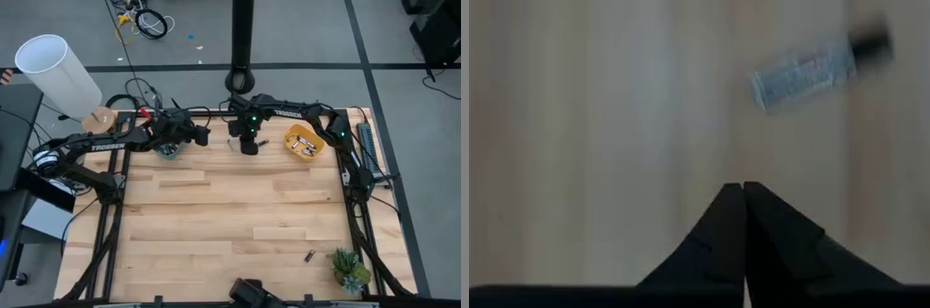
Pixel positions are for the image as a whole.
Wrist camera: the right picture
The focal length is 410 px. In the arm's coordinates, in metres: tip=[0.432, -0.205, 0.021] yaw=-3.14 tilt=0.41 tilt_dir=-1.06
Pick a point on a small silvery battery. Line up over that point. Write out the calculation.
Small silvery battery: at (820, 68)
Spot straight below the gripper: (744, 184)
Gap right in the image ≈ 0.023 m
Gap up in the image ≈ 0.037 m
Image right, in the arm's axes = (cos(yaw), sin(yaw)) = (cos(-3.14), sin(-3.14)) = (-1.000, -0.002)
Image up, in the arm's axes = (-sin(yaw), cos(yaw)) = (0.002, -1.000)
Move = gap right * image right + gap up * image up = 0.023 * (-1.000, -0.002) + 0.037 * (0.002, -1.000) = (-0.023, -0.037) m
Goal = tip + move = (0.432, -0.205) + (-0.023, -0.037) = (0.409, -0.242) m
Distance to move = sqrt((-0.023)^2 + (-0.037)^2) = 0.044 m
Lined up already (within 0.02 m)? 0.044 >= 0.02, so no
